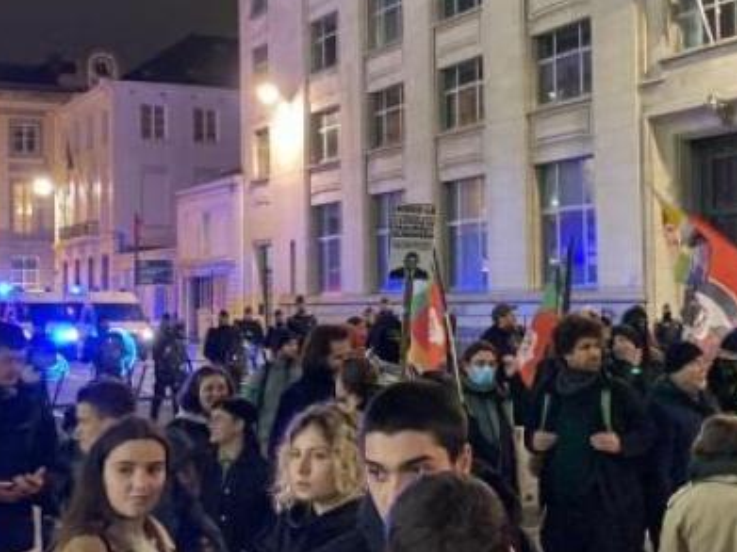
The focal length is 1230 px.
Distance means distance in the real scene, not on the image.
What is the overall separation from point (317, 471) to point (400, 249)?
254 inches

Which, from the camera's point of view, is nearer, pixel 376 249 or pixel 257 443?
pixel 257 443

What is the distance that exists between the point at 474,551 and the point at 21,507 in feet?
13.5

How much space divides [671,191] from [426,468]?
22.1 meters

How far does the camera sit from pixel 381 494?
2940 mm

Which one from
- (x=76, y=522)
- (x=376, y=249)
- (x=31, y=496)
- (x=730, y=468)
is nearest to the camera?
(x=76, y=522)

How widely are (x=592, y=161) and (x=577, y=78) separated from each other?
213 cm

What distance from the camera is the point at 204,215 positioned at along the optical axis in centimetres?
4812

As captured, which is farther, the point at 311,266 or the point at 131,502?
the point at 311,266

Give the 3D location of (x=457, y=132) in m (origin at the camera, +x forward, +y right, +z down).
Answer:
(30.79, 2.23, -3.61)

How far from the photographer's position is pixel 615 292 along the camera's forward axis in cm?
2493

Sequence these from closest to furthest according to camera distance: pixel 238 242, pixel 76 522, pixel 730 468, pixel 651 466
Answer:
1. pixel 76 522
2. pixel 730 468
3. pixel 651 466
4. pixel 238 242

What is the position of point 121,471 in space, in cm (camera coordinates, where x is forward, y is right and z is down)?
(363, -71, 57)

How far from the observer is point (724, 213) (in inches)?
929

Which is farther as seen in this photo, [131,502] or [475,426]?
[475,426]

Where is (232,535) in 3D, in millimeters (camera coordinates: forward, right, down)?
(5663, -613, 1179)

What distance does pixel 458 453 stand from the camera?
3078mm

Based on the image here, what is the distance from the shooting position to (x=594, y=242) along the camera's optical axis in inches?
1034

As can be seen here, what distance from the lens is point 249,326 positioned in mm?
20672

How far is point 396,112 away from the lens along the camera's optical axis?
3444cm

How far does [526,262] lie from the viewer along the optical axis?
2796 centimetres

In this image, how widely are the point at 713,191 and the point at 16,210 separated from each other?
194 feet

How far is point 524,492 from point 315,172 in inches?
1071
